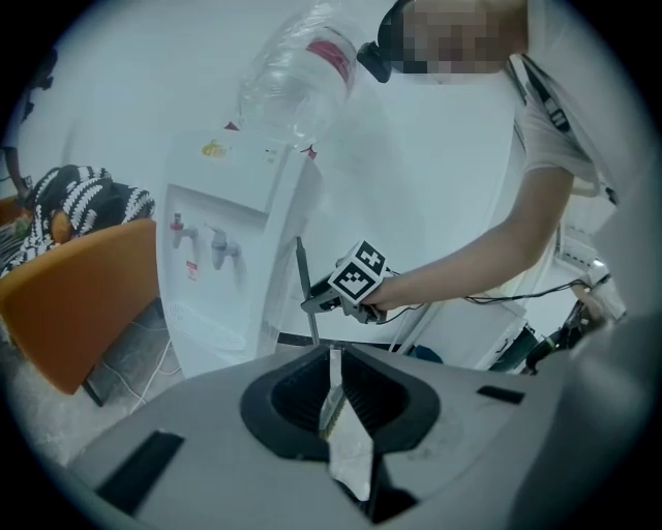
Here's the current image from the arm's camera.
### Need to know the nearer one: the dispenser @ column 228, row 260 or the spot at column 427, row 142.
The dispenser @ column 228, row 260

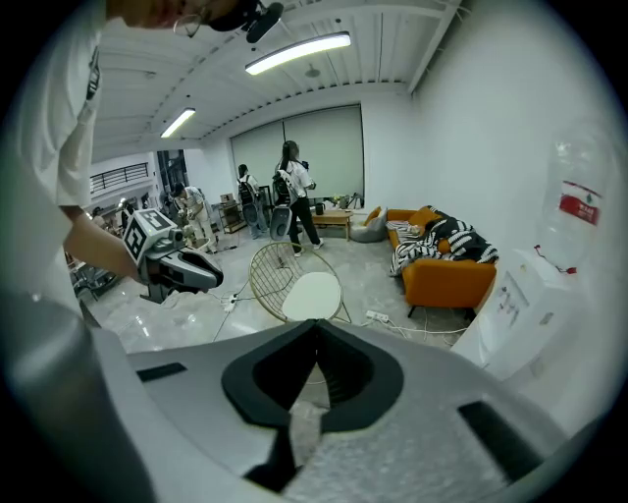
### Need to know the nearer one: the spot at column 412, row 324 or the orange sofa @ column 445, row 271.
The orange sofa @ column 445, row 271

